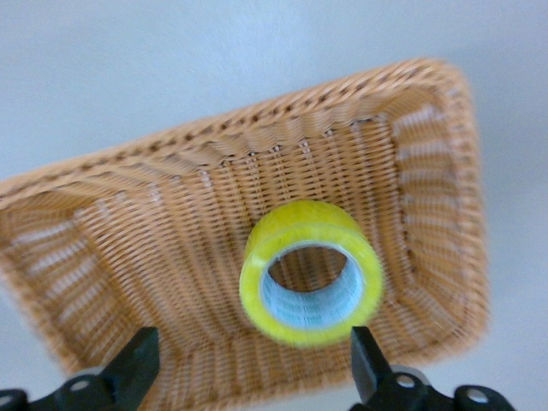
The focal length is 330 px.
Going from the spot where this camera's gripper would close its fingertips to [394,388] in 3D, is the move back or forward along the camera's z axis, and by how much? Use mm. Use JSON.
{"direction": "back", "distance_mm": 63}

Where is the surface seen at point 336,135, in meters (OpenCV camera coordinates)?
(0.049, -0.059, 0.268)

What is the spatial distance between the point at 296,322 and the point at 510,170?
0.231 m

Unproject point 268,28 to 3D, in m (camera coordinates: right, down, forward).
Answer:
(-0.006, -0.135, 0.247)

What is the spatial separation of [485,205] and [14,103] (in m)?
0.408

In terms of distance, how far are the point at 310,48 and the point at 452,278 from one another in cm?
21.9

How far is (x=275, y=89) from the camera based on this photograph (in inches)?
10.32

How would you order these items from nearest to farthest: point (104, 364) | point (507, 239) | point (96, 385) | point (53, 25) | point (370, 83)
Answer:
point (96, 385)
point (370, 83)
point (53, 25)
point (104, 364)
point (507, 239)

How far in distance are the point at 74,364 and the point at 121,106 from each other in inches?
8.25

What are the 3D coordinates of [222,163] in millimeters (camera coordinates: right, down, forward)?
(-45, -38, 271)

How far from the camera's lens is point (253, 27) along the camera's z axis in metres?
0.246

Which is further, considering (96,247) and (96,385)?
(96,247)

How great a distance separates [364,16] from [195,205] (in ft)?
0.652

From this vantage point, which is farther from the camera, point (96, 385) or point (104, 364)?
point (104, 364)

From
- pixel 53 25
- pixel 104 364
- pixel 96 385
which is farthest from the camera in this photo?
pixel 104 364

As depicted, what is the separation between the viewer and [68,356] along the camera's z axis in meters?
0.261

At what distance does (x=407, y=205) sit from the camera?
0.288m

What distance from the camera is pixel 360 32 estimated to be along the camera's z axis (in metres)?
0.250

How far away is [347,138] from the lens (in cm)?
27.0

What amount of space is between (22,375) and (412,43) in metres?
0.486

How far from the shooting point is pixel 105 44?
0.806ft

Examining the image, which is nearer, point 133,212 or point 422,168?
point 422,168

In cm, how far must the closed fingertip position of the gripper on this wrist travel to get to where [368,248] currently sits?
11.7

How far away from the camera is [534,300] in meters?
0.341

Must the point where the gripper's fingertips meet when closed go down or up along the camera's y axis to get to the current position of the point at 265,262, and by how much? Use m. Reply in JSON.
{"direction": "up", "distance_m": 0.023}

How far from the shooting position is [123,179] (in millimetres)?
242

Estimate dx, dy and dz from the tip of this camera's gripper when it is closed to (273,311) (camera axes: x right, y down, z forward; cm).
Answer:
(0.8, 1.9, 10.2)
